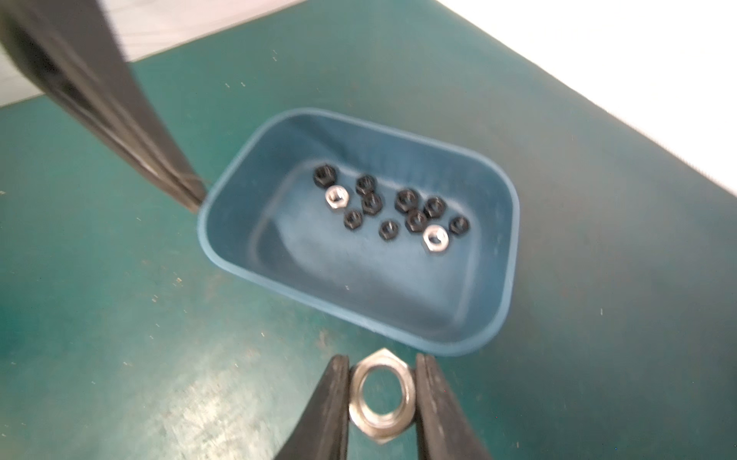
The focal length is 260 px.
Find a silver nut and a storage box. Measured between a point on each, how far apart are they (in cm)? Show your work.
Silver nut: pixel (379, 428), depth ≈ 7.8 cm
Storage box: pixel (398, 154), depth ≈ 27.9 cm
Offset in the image plane ≈ 13.1 cm
Depth offset = 27.9 - 7.8 = 20.1 cm
Distance = sqrt(offset in the image plane^2 + depth offset^2) = sqrt(13.1^2 + 20.1^2) = 24.0 cm
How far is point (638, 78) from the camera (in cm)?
33.2
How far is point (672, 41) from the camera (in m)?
0.295
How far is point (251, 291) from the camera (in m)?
0.249
